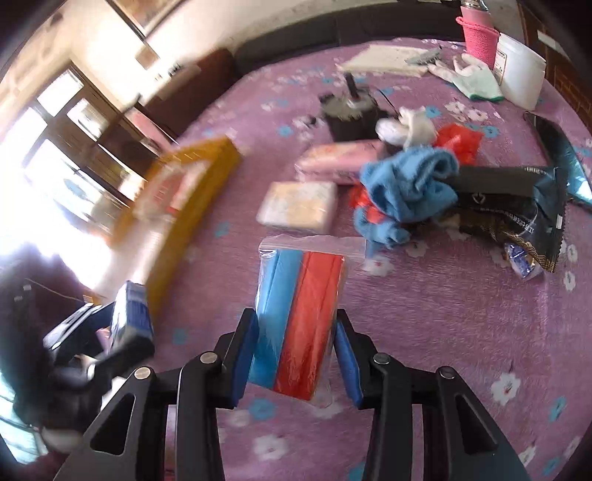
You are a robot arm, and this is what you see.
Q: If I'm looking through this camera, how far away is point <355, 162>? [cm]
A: approximately 17.7 cm
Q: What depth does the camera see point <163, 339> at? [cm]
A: approximately 21.9 cm
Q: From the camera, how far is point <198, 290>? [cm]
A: approximately 22.8 cm
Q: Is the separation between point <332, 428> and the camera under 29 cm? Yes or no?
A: yes
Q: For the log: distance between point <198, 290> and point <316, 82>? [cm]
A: approximately 43.5 cm
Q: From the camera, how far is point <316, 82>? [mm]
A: approximately 359 mm
